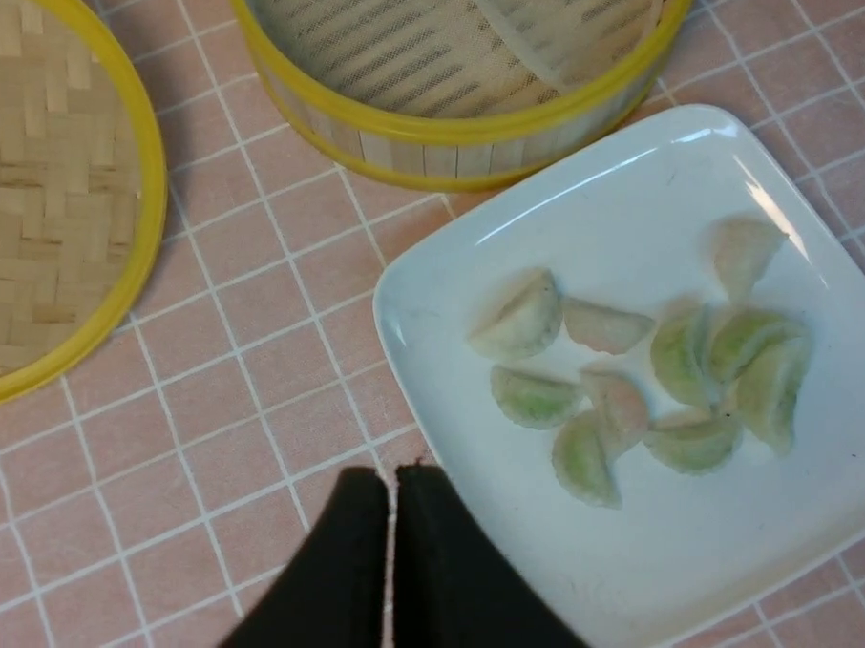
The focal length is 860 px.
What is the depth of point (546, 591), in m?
0.426
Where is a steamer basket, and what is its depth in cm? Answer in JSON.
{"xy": [450, 155], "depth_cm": 45.1}
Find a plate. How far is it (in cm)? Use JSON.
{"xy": [641, 570], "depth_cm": 42.8}
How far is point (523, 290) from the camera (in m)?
0.465
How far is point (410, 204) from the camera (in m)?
0.495
